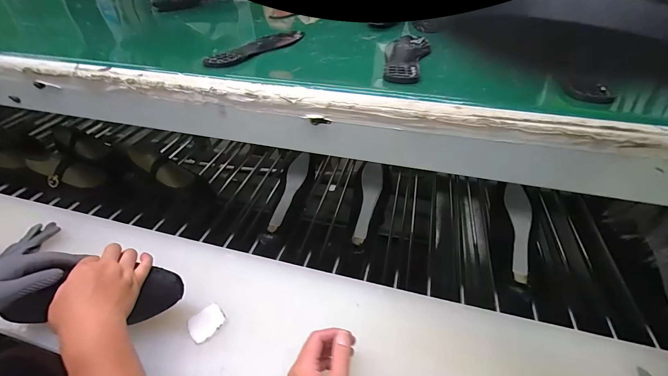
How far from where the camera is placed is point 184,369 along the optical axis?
1.427ft

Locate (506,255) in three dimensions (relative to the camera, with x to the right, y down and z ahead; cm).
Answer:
(34.9, 13.7, 61.8)

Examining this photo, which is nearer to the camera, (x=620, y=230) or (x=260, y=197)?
(x=620, y=230)

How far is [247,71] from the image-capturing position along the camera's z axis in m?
0.489

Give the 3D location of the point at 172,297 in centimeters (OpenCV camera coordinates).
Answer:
(-23.8, 16.3, 45.2)

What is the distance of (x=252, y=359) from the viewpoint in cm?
45.4

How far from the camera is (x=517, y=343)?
47.6cm

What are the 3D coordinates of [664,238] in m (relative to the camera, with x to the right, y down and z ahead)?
(0.599, 0.092, 0.554)

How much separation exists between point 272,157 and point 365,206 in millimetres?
676

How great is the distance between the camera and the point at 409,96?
0.424m

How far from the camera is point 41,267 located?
0.449 m

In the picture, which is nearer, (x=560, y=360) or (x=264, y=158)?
(x=560, y=360)

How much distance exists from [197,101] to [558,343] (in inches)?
25.71

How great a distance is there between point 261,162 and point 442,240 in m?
0.746

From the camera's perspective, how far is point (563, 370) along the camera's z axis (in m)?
0.449

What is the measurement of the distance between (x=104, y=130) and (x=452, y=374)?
1.581 meters

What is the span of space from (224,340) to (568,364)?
51.7cm

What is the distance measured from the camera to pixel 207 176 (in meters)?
1.214

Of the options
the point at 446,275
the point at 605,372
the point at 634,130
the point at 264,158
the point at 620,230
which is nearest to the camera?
the point at 634,130

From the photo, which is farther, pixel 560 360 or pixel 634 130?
pixel 560 360

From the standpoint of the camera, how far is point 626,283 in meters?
0.613

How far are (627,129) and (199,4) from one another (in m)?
1.109

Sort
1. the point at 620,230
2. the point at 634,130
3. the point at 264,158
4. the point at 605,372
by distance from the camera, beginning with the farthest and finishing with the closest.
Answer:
the point at 264,158, the point at 620,230, the point at 605,372, the point at 634,130
